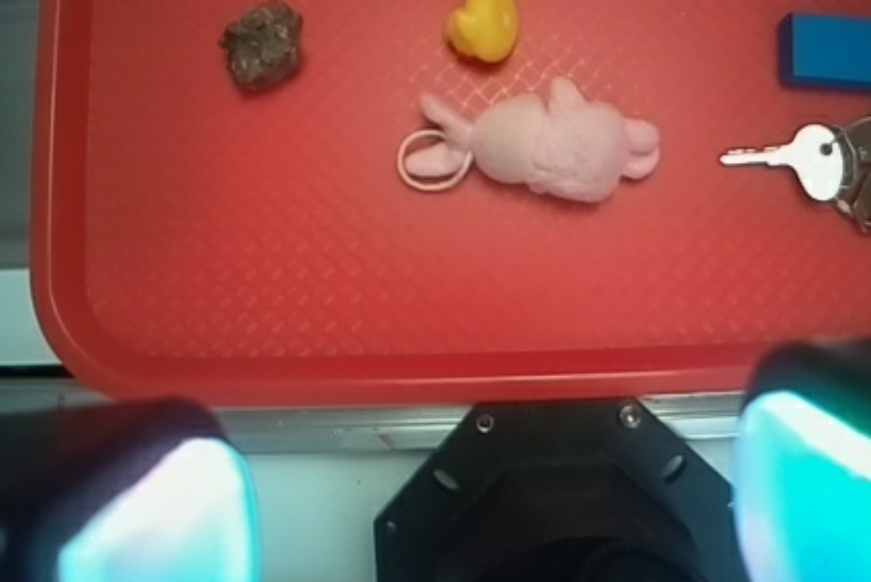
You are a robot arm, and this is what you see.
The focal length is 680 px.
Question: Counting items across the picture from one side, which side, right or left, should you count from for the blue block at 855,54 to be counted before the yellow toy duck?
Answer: right

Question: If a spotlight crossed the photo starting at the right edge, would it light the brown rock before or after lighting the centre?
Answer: after

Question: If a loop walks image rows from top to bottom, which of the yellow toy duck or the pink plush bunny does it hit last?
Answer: the pink plush bunny

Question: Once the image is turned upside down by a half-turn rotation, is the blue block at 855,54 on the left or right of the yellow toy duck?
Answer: left

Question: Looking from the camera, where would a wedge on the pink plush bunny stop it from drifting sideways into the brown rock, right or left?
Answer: left

